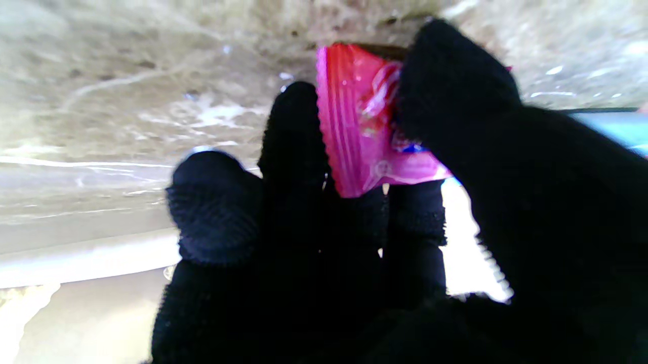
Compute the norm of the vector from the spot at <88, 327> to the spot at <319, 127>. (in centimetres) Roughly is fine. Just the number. 44
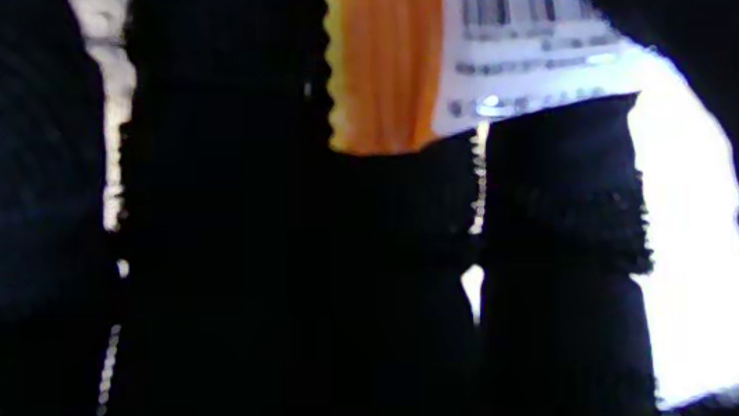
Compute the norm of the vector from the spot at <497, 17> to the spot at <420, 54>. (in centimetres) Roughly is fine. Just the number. 1
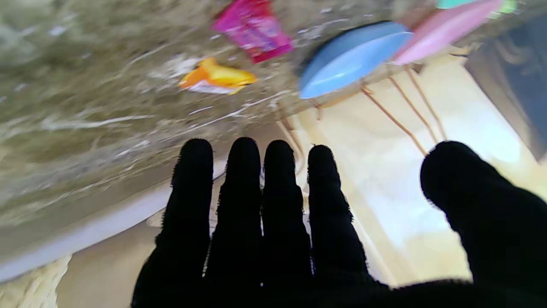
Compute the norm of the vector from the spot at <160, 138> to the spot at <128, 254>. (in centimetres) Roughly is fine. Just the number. 25
